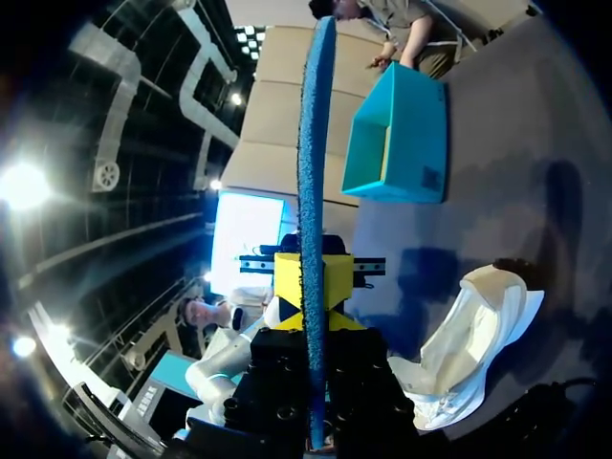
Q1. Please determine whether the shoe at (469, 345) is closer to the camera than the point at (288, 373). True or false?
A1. False.

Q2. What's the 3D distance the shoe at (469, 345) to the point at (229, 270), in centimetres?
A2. I get 199.4 centimetres.

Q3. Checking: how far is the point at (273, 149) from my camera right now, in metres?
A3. About 2.085 metres.

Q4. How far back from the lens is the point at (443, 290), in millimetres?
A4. I'd say 314 millimetres.

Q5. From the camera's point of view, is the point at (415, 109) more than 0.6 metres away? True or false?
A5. False.

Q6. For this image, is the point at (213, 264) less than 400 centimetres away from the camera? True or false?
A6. True.

